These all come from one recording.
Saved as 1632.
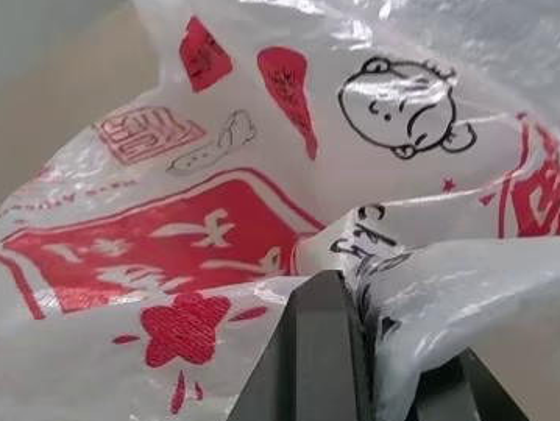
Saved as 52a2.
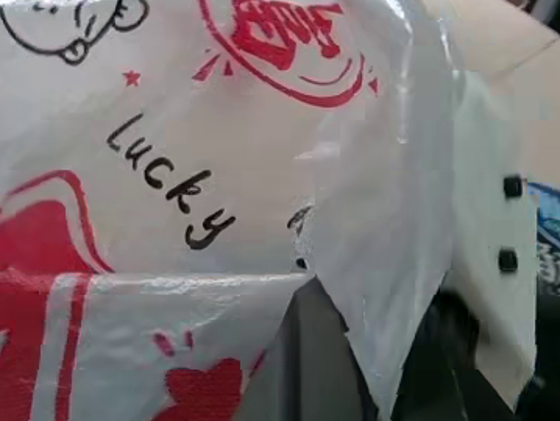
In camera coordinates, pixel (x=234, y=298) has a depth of 4 inches.
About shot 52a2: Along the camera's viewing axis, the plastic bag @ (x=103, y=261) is 5 inches out.
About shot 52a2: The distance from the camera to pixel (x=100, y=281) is 4 inches.
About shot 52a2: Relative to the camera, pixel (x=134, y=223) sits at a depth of 5 inches.
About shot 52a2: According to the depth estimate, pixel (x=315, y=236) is 3 inches from the camera.
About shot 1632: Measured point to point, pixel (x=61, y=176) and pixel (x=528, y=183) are 5 inches apart.
